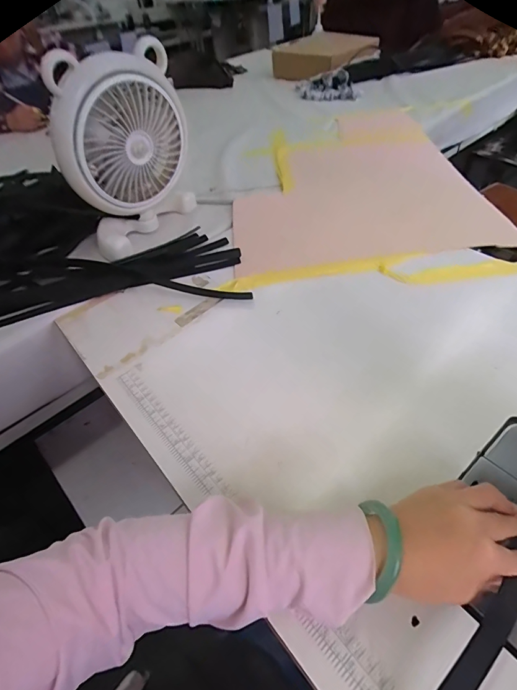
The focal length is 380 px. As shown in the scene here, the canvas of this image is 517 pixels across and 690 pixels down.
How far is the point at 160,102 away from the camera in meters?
0.603

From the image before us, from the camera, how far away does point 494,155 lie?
1467mm

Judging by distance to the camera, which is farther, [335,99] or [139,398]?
[335,99]

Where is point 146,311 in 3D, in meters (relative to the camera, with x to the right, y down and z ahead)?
(-0.156, -0.047, 0.532)

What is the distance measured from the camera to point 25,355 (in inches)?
20.12

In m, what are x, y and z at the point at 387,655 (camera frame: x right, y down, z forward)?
(0.090, 0.217, 0.266)

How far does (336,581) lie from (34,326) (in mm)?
508

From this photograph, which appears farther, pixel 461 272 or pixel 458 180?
pixel 458 180

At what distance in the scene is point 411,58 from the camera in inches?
55.11

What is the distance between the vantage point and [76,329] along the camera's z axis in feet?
1.743

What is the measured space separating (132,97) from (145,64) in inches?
1.96

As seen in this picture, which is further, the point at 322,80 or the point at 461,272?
the point at 322,80

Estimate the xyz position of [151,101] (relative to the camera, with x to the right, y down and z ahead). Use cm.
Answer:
(-16.7, -38.0, 59.5)

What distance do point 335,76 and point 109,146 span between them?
3.218 feet

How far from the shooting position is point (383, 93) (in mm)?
1200

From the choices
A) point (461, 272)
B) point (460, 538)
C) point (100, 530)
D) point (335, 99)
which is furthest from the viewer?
point (335, 99)

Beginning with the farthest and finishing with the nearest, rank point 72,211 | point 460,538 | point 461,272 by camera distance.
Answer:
point 72,211, point 461,272, point 460,538

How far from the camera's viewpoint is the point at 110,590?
0.259 meters

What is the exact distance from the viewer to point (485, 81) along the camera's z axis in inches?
47.99

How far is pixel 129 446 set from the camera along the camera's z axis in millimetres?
693

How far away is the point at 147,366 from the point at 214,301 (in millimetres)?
134

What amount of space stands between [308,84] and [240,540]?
1368mm

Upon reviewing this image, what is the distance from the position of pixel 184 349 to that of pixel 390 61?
1.460 meters
